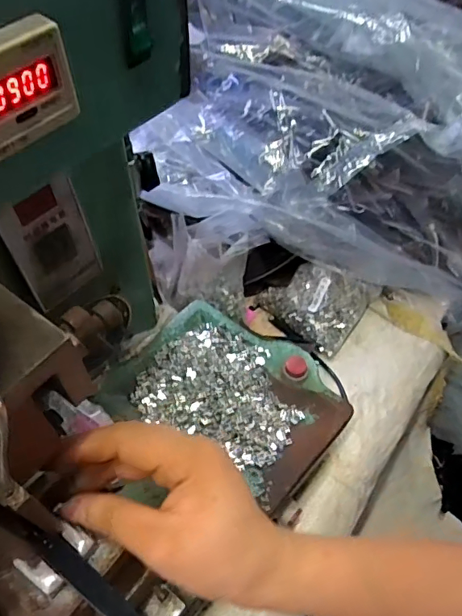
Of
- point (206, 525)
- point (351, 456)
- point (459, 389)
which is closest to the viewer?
point (206, 525)

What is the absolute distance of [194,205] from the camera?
1.880 ft

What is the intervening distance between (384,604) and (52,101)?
310mm

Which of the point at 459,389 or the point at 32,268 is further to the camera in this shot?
the point at 459,389

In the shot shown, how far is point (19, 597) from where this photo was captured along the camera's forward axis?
0.241 m

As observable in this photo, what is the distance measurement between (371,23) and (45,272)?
2.131 feet

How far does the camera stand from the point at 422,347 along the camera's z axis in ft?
2.057

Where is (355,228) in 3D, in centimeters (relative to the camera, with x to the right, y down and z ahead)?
(15.1, -9.4, 60.7)

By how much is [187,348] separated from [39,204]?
231 millimetres

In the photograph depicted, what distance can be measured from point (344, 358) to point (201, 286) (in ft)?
0.635

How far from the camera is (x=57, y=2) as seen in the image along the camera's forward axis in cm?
20.1

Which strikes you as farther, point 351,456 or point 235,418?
point 351,456

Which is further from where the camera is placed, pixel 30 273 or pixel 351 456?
pixel 351 456

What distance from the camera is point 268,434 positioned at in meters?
0.433

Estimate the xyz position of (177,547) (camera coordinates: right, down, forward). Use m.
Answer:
(-0.026, 0.119, 0.231)

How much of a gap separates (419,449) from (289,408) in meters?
0.440

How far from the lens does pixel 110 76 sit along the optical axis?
0.236 metres

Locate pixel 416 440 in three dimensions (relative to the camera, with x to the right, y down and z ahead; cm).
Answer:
(30.7, 22.0, 78.6)

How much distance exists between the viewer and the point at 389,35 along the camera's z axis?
2.417 feet

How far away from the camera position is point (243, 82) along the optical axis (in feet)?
1.910

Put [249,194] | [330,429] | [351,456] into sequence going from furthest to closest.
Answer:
[249,194], [351,456], [330,429]

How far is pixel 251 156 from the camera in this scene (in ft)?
1.883

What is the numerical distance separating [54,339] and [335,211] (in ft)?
1.545
